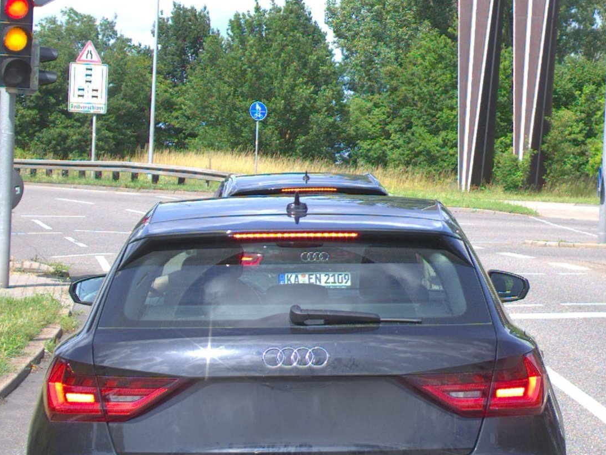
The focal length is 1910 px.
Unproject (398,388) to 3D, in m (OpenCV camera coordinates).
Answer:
(0.29, 0.48, 5.71)

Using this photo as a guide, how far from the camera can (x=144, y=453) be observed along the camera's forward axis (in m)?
5.80

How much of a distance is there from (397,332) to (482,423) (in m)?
0.38

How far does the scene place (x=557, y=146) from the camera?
209 feet

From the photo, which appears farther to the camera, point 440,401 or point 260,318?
point 260,318

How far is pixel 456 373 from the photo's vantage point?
19.0ft

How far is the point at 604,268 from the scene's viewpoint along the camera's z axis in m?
27.4

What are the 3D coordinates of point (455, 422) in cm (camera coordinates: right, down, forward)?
(46, 59, 583)

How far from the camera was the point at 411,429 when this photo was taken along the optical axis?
5.73m

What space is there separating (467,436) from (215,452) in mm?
756

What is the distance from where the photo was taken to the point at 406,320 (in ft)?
19.9

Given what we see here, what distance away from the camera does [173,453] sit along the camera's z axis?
5758 millimetres

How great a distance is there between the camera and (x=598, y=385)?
1304cm

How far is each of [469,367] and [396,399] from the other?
11.0 inches

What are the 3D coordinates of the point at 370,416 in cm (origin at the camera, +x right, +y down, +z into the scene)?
(20, 56, 575)

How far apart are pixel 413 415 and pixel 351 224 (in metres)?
0.81

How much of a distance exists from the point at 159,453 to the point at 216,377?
0.29 metres

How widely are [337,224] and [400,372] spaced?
603 mm

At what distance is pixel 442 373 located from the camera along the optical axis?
580 centimetres
